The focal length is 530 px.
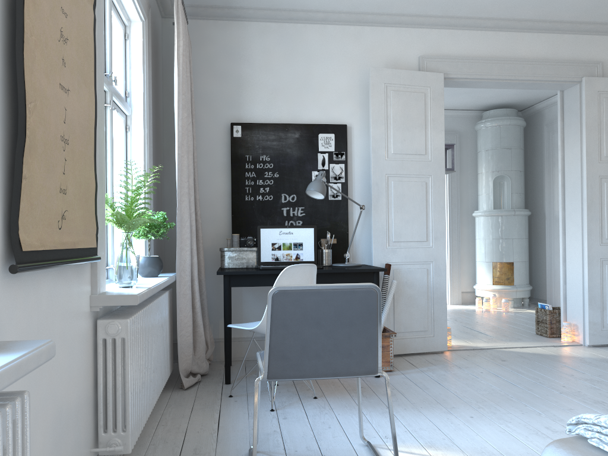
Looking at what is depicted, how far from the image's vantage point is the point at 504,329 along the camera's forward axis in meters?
5.49

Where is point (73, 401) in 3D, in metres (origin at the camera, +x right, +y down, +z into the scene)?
(-0.81, 0.58, 1.85)

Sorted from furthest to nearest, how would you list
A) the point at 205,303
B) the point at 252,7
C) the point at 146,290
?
the point at 252,7
the point at 205,303
the point at 146,290

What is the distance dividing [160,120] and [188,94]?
59 centimetres

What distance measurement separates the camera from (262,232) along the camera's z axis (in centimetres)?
391

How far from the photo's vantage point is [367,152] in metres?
4.41

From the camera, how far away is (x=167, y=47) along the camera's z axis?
4209mm

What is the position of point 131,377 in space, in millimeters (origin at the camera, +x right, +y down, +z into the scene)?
(-709, 574, 2164)

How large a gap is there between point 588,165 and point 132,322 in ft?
13.4

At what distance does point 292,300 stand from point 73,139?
930 millimetres

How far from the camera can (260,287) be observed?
4.29 metres

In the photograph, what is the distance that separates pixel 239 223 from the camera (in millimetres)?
4213

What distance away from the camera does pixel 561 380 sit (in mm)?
3528

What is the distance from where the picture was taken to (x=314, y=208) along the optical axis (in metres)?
4.29

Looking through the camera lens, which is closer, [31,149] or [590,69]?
[31,149]

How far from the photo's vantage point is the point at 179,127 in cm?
332

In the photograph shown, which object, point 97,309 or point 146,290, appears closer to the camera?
point 97,309

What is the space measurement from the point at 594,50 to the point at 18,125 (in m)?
4.90

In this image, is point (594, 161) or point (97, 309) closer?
point (97, 309)

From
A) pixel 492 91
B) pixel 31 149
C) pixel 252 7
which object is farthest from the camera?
pixel 492 91

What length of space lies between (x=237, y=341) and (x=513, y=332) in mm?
2879

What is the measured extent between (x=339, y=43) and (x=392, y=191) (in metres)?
1.32

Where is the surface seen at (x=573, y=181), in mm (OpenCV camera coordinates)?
(2433, -509, 4757)
